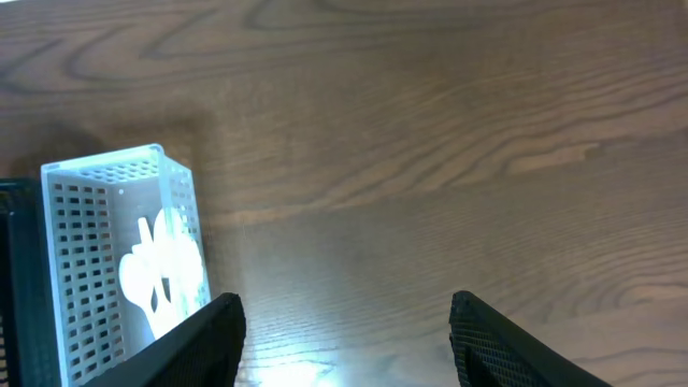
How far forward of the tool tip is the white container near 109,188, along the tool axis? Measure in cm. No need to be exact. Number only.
31

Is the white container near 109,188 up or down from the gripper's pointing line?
down

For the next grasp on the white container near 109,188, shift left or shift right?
left

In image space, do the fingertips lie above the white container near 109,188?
no

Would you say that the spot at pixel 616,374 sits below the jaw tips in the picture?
yes

